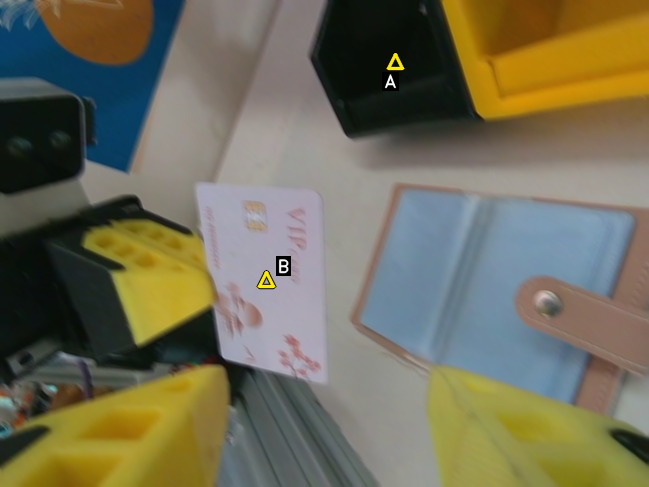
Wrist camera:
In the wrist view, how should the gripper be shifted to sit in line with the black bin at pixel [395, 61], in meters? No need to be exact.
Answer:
Right: 0.05 m, up: 0.06 m.
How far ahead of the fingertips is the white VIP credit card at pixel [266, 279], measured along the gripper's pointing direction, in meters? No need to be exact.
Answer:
0.07 m.
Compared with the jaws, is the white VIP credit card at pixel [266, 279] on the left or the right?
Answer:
Left.
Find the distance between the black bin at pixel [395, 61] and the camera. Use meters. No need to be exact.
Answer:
0.31 m.
